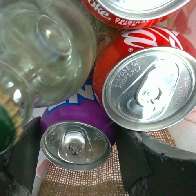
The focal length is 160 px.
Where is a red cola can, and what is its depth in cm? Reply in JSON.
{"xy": [152, 87], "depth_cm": 8.1}
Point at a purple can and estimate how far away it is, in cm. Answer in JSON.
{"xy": [72, 116], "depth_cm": 10.5}
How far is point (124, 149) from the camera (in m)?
0.11
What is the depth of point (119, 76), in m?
0.08
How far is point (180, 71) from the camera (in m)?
0.08
